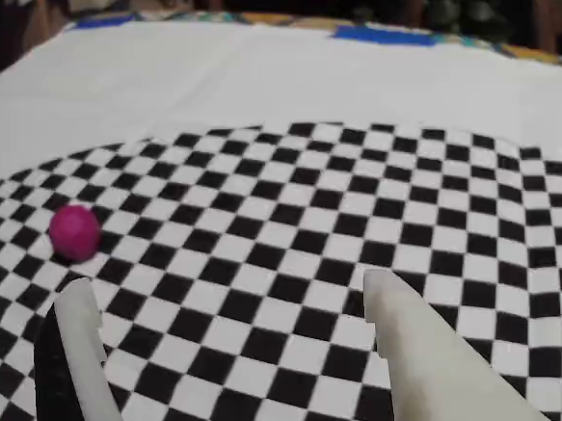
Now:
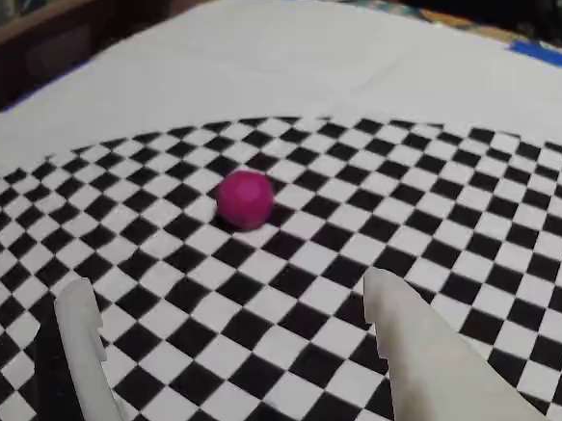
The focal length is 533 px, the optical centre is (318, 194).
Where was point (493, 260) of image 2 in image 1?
[320, 255]
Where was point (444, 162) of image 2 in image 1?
[264, 163]
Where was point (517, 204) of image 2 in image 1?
[342, 193]
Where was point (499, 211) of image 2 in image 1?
[324, 204]
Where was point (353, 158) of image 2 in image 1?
[173, 175]
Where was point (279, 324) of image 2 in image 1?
[119, 347]
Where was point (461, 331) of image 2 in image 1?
[294, 332]
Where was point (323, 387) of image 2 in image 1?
[167, 403]
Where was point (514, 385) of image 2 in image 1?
[358, 377]
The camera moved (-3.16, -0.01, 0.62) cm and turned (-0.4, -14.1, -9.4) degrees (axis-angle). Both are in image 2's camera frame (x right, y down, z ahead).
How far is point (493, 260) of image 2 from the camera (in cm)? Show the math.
Match in image 1: (320, 255)
Lens distortion: too large to triangulate
Estimated depth ≈ 28.9 cm
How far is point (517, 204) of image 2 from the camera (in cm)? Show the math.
Match in image 1: (342, 193)
Lens distortion: too large to triangulate
Estimated depth ≈ 32.8 cm
